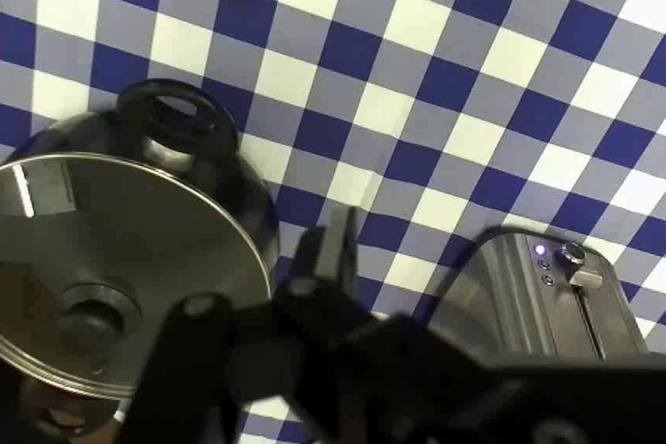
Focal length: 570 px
The span of the round knob at (89,324) from edge to edge is 4.6 centimetres.
The camera sees the round knob at (89,324) at a depth of 41.6 centimetres.
